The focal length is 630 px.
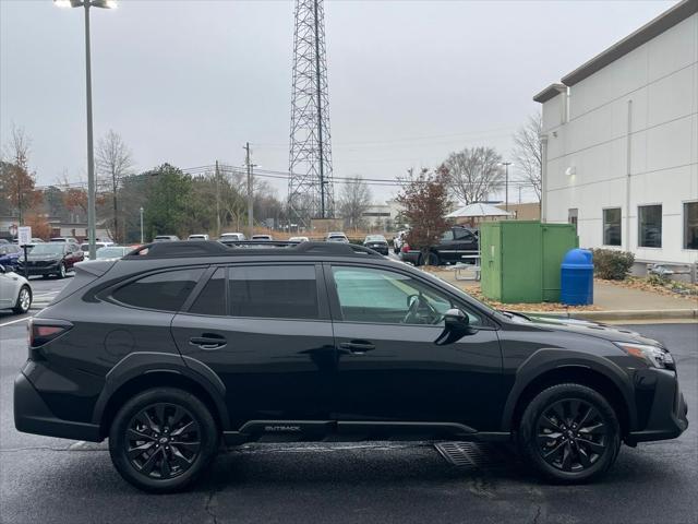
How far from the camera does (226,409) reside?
4348 mm

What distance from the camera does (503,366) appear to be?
4.38 meters

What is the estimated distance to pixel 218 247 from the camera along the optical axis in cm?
475

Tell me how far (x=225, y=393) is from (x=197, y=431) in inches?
12.9

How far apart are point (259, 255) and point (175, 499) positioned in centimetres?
177

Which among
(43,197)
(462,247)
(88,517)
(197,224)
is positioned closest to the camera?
(88,517)

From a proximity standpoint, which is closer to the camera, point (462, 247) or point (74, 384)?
point (74, 384)

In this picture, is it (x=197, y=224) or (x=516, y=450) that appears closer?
(x=516, y=450)

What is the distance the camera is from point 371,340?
4.37m

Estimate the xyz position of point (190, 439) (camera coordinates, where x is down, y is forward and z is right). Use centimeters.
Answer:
(122, 437, -109)

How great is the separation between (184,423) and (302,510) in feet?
3.28

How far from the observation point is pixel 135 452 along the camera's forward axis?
14.2ft

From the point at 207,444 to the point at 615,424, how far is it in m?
2.85

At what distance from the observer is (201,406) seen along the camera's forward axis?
433 centimetres

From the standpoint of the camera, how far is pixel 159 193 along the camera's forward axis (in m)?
62.2

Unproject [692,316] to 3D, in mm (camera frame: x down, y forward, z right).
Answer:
(1104, 12953, 7013)

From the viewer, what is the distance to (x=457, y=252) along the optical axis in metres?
26.7

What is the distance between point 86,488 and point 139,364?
1.08 m

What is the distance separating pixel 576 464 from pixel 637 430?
1.63ft

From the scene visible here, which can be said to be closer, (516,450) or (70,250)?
(516,450)

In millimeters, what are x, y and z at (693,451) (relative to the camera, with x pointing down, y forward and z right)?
(1571, 5258, 2856)

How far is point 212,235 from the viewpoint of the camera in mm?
65000

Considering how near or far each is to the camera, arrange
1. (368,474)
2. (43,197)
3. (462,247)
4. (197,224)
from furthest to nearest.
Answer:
(197,224)
(43,197)
(462,247)
(368,474)
